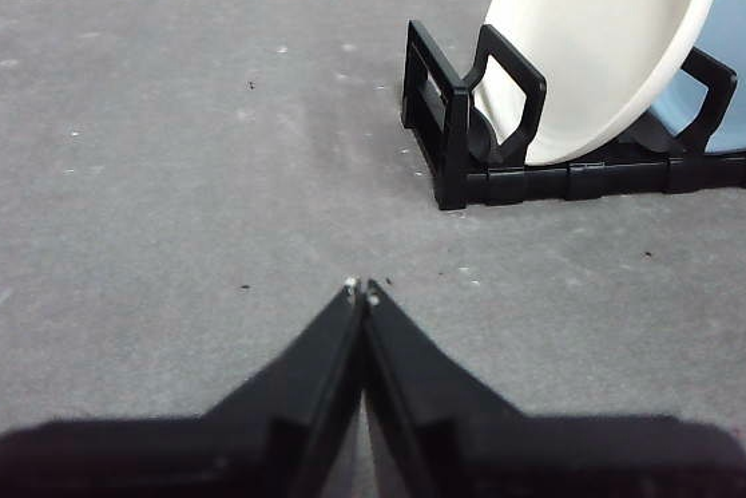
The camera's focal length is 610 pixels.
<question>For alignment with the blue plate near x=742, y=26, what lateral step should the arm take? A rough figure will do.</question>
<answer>260 millimetres right</answer>
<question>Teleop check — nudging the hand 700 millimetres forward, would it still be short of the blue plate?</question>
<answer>no</answer>
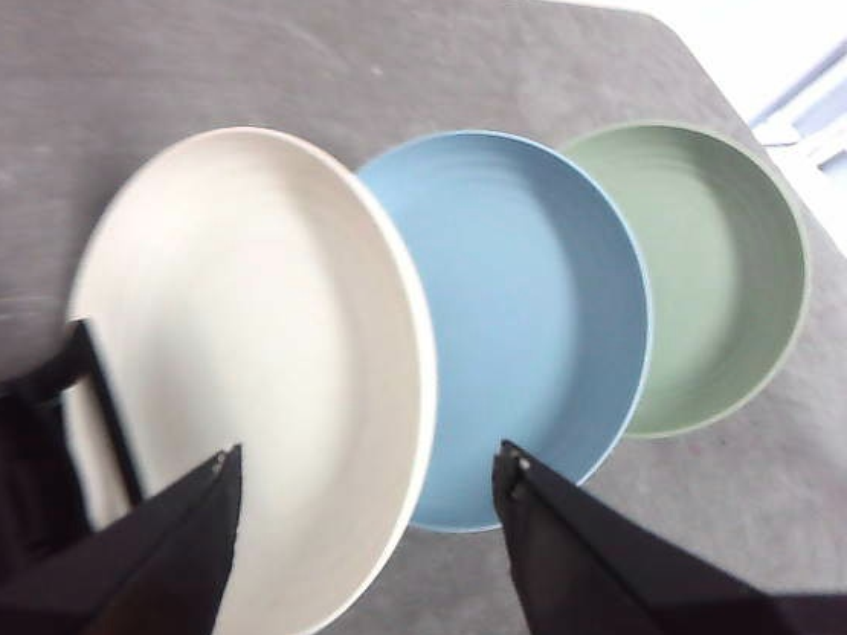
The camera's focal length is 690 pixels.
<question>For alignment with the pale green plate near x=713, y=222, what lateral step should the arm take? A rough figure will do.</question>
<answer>213 millimetres right</answer>
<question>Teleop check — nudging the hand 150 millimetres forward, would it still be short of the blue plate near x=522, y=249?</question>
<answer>yes</answer>
